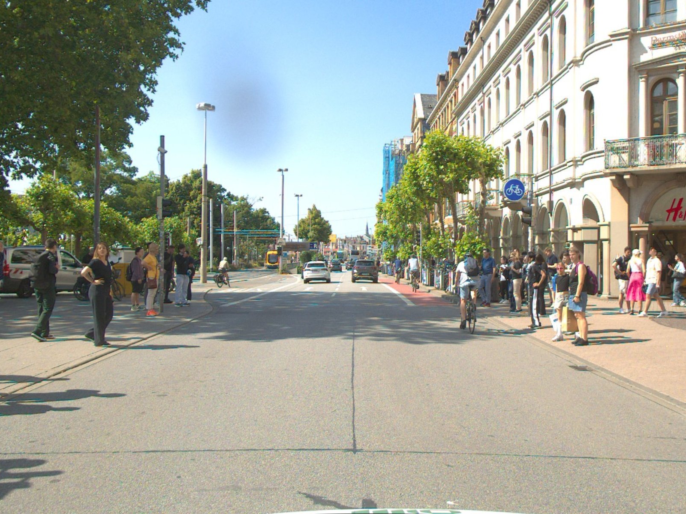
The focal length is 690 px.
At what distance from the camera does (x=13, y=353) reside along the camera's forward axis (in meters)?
11.1

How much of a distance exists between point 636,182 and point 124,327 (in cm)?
1806

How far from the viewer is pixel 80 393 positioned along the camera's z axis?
26.5 ft

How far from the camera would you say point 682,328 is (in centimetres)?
1463

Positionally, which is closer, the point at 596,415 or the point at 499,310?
the point at 596,415

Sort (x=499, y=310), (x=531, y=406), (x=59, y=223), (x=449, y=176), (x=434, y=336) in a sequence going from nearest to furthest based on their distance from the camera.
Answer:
(x=531, y=406) < (x=434, y=336) < (x=499, y=310) < (x=449, y=176) < (x=59, y=223)

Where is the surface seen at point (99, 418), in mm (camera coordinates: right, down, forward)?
(-2374, 1501, 6855)

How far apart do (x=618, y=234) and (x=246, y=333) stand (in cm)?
1561

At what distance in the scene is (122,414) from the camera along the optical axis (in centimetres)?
703

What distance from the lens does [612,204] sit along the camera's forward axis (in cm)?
2487

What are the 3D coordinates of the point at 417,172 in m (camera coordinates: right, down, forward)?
(3.98, -4.27, 36.54)

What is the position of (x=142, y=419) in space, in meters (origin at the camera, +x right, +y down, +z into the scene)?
(-1.90, 1.48, 6.69)

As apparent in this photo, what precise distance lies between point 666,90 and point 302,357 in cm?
1955

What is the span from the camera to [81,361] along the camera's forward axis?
33.5ft

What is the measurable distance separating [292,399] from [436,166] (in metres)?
23.7

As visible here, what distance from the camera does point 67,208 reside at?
37655 millimetres

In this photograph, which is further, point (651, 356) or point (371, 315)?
point (371, 315)

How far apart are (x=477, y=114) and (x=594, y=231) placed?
22787mm

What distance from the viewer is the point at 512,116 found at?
38.3m

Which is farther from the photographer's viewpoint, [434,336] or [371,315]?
[371,315]

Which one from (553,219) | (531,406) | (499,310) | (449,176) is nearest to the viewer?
(531,406)

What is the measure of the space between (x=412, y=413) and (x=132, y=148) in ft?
79.4

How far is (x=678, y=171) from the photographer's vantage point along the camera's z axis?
23365 mm
